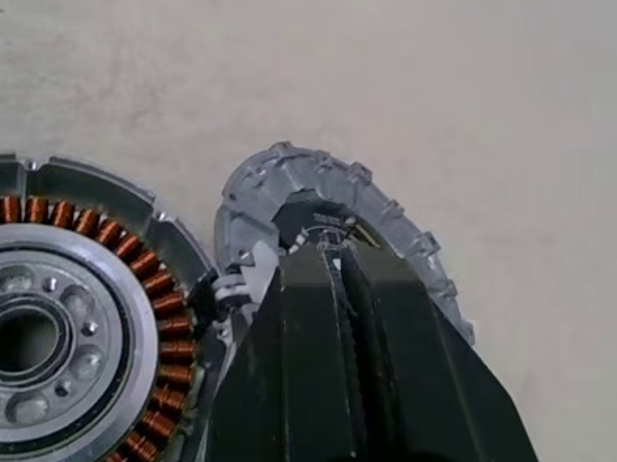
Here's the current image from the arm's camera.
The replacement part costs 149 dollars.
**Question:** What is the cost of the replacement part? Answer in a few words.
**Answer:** 149 dollars

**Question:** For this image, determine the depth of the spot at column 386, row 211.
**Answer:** 19.1 cm.

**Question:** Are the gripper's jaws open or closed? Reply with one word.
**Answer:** Closed

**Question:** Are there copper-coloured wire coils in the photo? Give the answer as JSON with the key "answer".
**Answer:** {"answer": "yes"}

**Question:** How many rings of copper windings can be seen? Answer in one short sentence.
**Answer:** There is one ring of copper windings.

